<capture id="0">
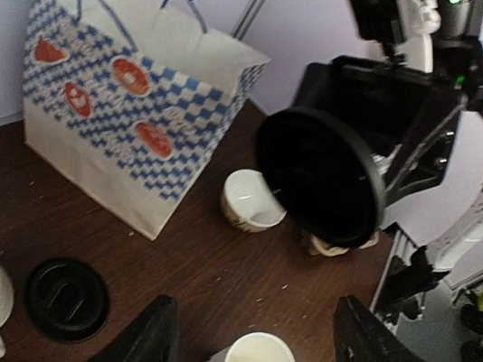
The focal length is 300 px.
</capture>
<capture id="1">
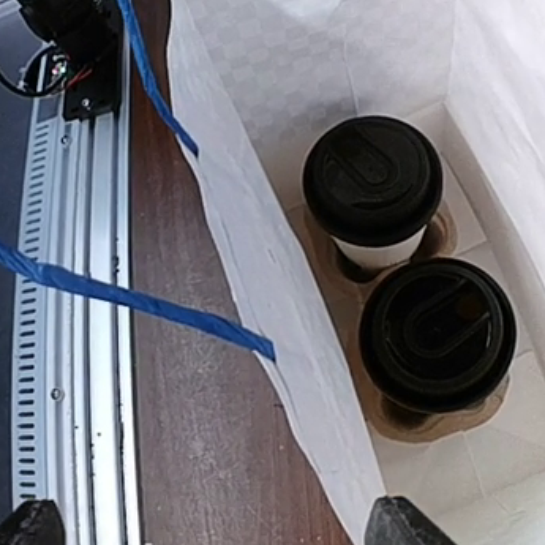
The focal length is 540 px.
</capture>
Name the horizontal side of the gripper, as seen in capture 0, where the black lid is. left
